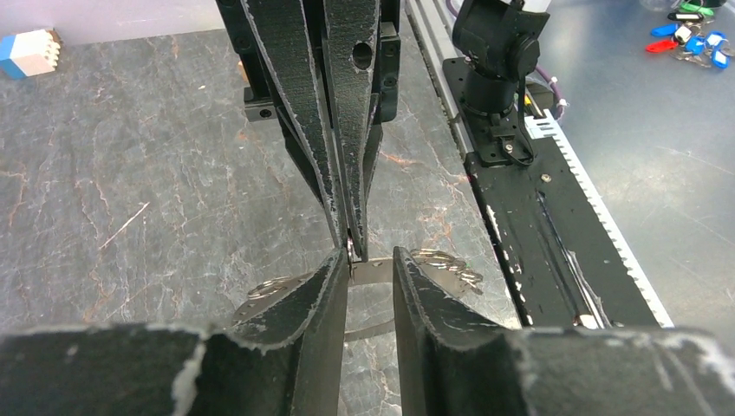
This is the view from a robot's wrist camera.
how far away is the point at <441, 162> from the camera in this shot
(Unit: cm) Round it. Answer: 45 centimeters
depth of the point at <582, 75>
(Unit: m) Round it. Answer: 0.53 meters
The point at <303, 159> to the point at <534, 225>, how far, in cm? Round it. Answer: 30 centimeters
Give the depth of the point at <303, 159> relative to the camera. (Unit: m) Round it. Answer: 0.18 meters
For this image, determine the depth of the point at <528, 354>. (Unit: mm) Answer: 33 millimeters
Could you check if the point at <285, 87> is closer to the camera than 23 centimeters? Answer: yes
